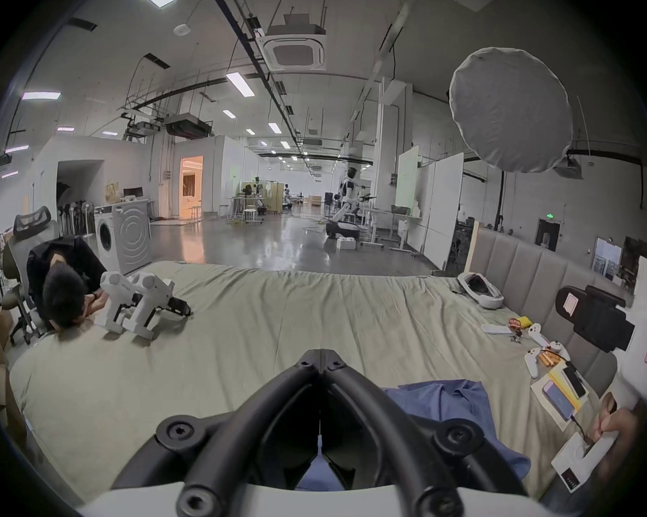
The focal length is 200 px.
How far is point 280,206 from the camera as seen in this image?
654.2 cm

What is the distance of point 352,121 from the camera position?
19.750 feet

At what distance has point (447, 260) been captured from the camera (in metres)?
2.515

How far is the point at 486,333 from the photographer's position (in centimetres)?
56.0

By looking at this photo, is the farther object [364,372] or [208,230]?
[208,230]

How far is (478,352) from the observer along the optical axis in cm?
47.0

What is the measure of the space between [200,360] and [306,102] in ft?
24.947

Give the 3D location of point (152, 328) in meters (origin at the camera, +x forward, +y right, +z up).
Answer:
(0.440, -0.515, -0.206)

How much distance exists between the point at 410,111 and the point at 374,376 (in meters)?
6.961

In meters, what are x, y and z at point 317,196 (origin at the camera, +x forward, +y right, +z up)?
(6.437, -0.208, 2.034)

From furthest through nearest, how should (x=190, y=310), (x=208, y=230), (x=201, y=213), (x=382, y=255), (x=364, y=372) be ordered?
(x=201, y=213) → (x=208, y=230) → (x=382, y=255) → (x=190, y=310) → (x=364, y=372)

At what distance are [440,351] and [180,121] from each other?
23.211ft

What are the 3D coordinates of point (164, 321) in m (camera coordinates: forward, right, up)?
(0.484, -0.500, -0.194)

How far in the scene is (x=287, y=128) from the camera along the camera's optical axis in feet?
20.751

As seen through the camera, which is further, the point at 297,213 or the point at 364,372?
the point at 297,213

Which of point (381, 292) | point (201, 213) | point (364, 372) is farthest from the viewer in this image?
point (201, 213)

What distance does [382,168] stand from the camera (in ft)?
17.341

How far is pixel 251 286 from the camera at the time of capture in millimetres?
808

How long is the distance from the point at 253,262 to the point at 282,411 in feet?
9.098

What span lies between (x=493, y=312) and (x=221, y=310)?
3.732 feet

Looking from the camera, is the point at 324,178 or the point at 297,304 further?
the point at 324,178

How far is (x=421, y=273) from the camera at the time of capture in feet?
8.703

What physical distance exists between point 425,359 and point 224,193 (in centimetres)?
709.7
